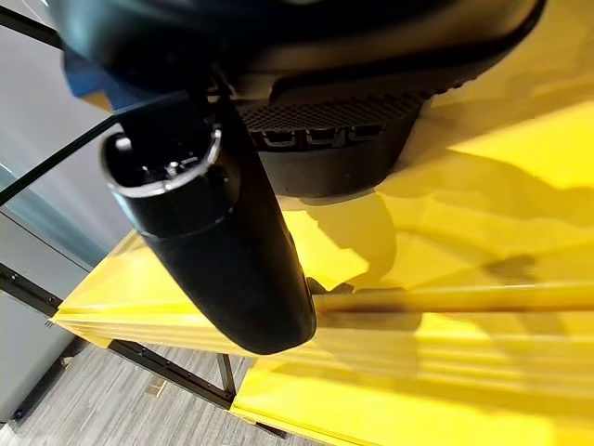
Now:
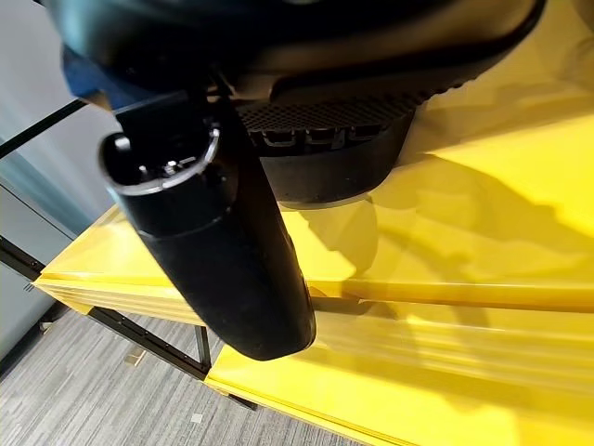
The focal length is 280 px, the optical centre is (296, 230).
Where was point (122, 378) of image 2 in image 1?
[145, 410]
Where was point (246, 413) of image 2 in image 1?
[275, 441]
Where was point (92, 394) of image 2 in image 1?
[115, 429]
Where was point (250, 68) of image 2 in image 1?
on the gripper
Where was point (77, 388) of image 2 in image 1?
[100, 424]
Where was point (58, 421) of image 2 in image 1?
out of view
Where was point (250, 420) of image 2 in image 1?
out of view
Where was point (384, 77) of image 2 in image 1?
on the gripper
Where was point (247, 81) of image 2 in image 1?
on the gripper
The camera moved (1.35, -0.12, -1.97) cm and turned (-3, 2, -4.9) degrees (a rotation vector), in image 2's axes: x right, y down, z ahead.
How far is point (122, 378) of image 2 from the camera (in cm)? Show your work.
In image 1: (145, 410)
Lens distortion: small
Without the rotation = (145, 410) rotated by (3, -2, 4.9) degrees = (123, 380)
Parallax in y = 380 - 378 = 2 px, too small to triangulate
Depth by eye ≈ 115.4 cm
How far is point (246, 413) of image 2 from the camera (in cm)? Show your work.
In image 1: (275, 441)
Lens distortion: small
Without the rotation = (275, 441) rotated by (3, -2, 4.9) degrees = (249, 417)
Parallax in y = 417 - 413 = 4 px, too small to triangulate
Depth by eye ≈ 80.1 cm
